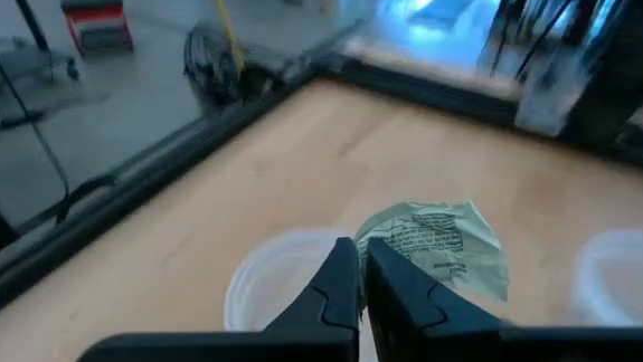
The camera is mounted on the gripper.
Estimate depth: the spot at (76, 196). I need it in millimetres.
1226 mm.
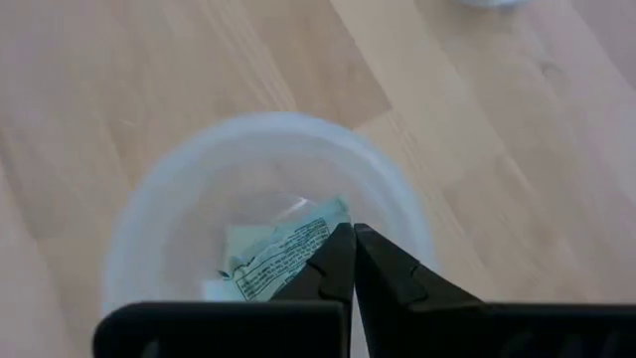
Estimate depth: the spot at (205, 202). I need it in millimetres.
168 mm.
